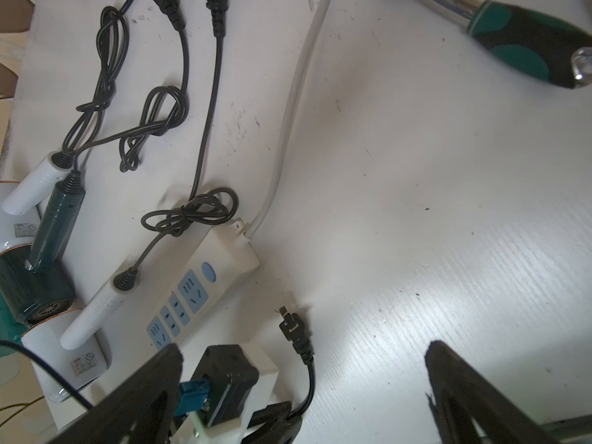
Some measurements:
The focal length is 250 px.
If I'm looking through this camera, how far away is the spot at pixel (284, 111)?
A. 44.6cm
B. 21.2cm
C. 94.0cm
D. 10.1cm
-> B. 21.2cm
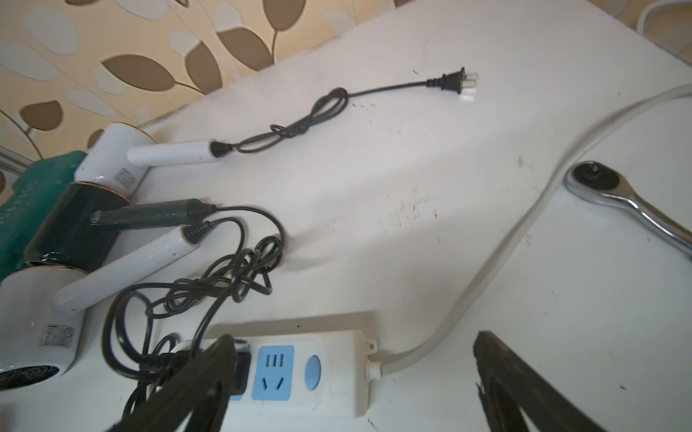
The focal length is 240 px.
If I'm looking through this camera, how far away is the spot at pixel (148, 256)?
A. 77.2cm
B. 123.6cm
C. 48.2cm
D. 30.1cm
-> D. 30.1cm
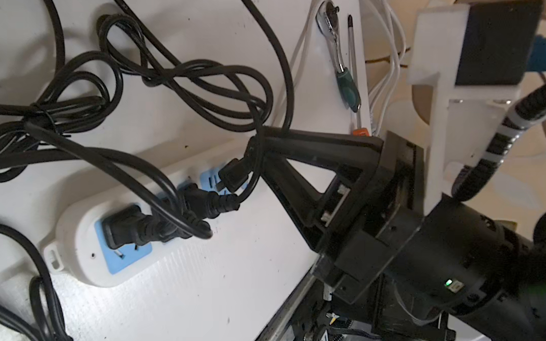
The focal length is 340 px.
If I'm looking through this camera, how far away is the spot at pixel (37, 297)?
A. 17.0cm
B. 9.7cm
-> A. 17.0cm
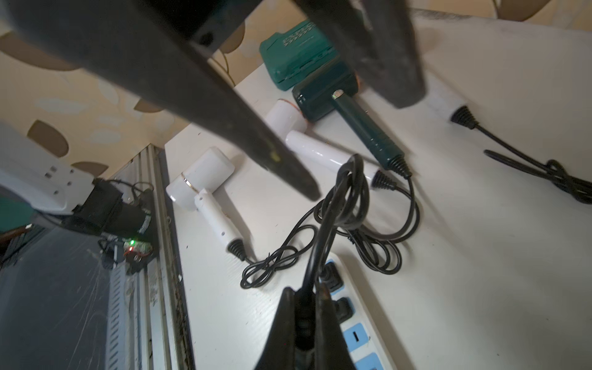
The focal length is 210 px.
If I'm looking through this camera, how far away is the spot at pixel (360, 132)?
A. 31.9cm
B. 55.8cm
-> A. 31.9cm
